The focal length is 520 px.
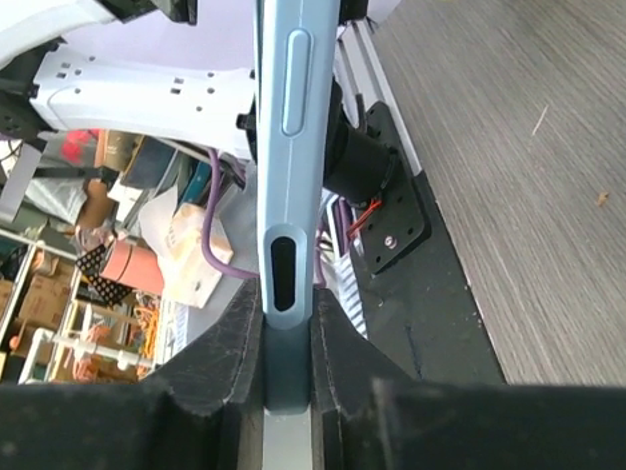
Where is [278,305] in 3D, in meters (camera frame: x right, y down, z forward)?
(-0.008, 0.015, 0.112)

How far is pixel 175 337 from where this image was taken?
32.24 inches

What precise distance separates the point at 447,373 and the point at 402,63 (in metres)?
0.35

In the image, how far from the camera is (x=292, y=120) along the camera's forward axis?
95 millimetres

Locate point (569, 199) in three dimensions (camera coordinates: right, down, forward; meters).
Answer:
(0.161, -0.022, 0.332)

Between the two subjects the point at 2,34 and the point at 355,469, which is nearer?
the point at 355,469

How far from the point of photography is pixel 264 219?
104 millimetres

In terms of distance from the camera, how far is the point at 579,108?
35.1 centimetres

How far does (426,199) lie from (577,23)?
0.556 ft

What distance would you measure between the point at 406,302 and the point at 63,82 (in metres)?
0.34

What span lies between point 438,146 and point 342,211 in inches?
4.84

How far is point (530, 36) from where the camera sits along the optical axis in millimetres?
416

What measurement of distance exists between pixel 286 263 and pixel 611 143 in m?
0.29

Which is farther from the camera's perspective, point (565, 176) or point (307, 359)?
point (565, 176)

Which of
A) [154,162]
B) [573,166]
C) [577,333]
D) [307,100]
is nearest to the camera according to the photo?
[307,100]

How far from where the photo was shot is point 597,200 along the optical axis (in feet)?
1.04

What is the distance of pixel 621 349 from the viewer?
0.897 ft

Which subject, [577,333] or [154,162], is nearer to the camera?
[577,333]

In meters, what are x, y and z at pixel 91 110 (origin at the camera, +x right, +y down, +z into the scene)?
(-0.186, -0.105, 0.432)

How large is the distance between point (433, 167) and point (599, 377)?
0.750 feet

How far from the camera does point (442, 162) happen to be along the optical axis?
17.66 inches

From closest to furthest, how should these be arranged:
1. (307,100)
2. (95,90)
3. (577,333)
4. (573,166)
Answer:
(307,100) → (577,333) → (573,166) → (95,90)

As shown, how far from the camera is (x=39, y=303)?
3.56 m
